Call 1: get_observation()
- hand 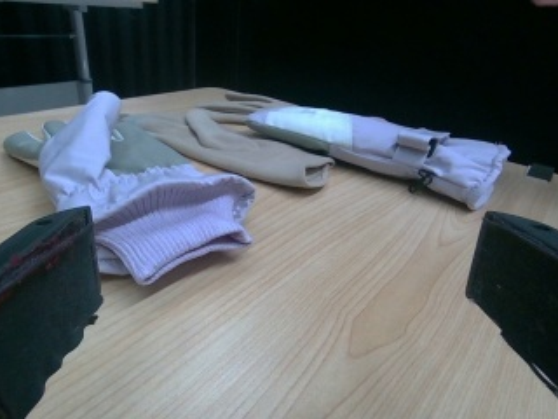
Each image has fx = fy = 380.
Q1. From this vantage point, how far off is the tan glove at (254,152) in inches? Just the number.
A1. 14.1

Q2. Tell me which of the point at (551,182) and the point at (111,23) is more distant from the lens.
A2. point at (111,23)

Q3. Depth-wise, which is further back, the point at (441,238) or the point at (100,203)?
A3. point at (441,238)

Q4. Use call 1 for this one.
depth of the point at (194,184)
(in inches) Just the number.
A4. 8.3

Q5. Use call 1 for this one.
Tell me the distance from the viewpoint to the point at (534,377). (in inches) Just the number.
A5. 6.8

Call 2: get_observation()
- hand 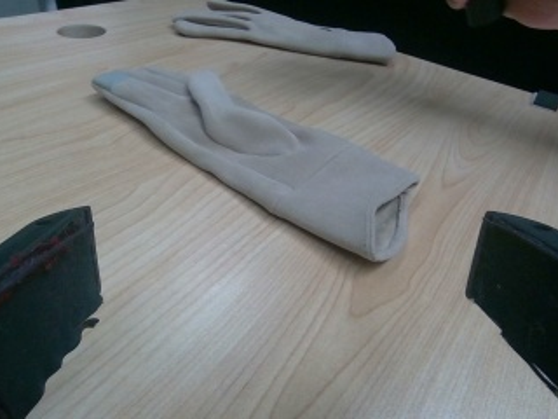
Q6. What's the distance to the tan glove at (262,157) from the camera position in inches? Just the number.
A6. 9.6

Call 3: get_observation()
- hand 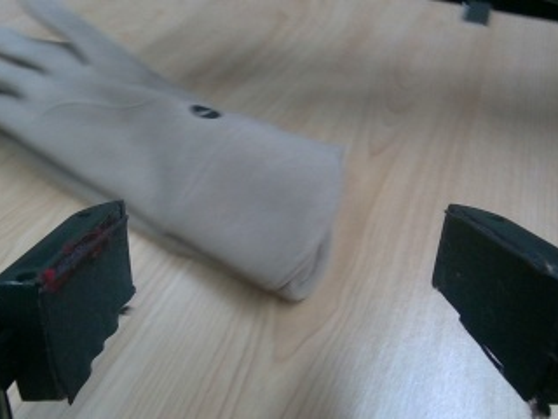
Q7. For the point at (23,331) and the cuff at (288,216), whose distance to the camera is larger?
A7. cuff at (288,216)

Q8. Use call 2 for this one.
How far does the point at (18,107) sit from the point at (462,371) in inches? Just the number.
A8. 12.1

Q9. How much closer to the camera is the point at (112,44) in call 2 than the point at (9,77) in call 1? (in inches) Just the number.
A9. 37.4

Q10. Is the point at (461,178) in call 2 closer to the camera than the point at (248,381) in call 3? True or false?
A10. False.

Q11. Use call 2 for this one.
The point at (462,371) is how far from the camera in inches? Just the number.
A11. 5.9

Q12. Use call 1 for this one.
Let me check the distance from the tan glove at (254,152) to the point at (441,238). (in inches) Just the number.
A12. 7.0

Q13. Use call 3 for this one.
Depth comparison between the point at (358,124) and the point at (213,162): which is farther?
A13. point at (358,124)

